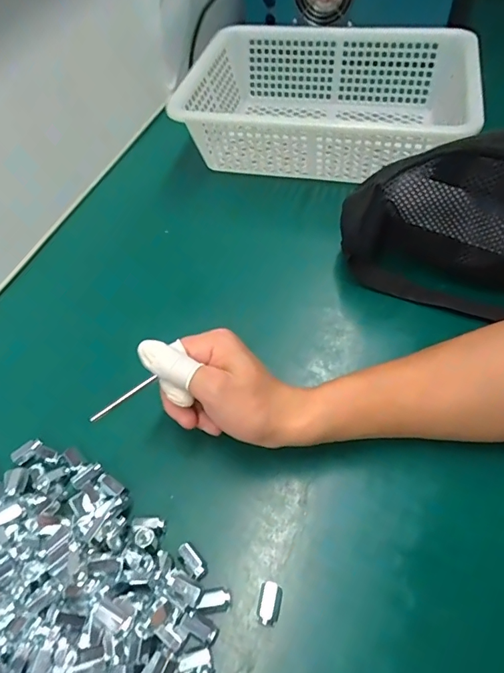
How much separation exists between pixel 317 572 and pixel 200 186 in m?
0.41

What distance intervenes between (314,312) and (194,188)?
0.708 ft

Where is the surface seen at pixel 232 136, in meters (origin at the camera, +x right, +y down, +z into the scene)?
(-0.021, -0.215, 0.478)

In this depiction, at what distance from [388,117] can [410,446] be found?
1.491 feet

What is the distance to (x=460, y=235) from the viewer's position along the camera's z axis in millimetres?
369

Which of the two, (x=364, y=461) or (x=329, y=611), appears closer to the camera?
(x=329, y=611)

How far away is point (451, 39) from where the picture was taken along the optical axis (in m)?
0.51

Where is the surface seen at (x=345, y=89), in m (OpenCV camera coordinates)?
(0.123, -0.325, 0.588)

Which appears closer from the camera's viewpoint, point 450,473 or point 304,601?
point 304,601

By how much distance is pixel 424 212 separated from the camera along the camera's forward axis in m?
0.36

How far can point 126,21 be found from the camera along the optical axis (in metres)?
0.56

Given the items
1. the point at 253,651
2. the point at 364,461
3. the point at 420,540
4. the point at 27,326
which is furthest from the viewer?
the point at 27,326

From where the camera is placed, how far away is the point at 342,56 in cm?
56.6

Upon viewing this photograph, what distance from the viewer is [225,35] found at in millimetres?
563

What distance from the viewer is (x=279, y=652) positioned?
0.860 ft

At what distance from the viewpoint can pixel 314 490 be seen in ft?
1.02

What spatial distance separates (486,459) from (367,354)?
11.8cm

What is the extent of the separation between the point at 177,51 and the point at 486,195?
0.45 m

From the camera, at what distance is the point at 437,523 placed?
0.962 feet

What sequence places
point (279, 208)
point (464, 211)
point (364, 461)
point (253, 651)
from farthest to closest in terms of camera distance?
point (279, 208) → point (464, 211) → point (364, 461) → point (253, 651)

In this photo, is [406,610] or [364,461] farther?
[364,461]

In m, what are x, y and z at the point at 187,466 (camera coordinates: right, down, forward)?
(-0.048, 0.096, 0.329)

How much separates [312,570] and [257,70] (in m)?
0.60
